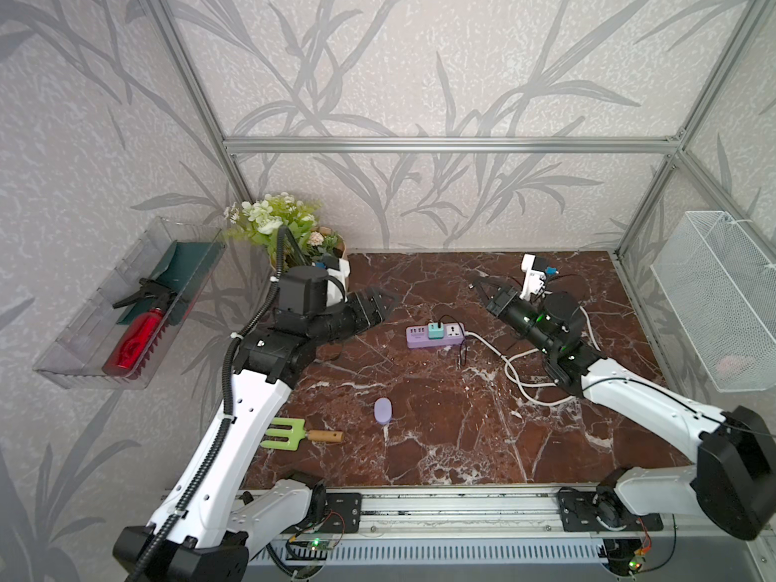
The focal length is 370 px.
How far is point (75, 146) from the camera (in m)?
0.586
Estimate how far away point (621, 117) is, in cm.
93.1
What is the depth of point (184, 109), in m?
0.839
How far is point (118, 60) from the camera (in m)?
0.670
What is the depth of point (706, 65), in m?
0.833
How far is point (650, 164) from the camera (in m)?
1.031
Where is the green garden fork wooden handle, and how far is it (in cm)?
(313, 435), 83.5 cm
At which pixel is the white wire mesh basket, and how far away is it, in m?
(756, 334), 0.621 m
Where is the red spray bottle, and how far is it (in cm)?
(140, 343), 60.0 cm
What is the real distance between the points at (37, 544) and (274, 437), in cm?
38.3
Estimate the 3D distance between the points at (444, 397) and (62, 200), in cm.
80.8
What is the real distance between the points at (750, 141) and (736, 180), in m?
0.081
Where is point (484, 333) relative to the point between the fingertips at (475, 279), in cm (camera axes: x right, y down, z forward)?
6.0, 14.7, 27.8
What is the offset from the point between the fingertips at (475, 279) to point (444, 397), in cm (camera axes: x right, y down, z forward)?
-5.8, 29.1, 16.0
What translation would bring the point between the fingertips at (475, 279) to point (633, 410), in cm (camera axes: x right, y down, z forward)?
19.8, 18.9, -23.2
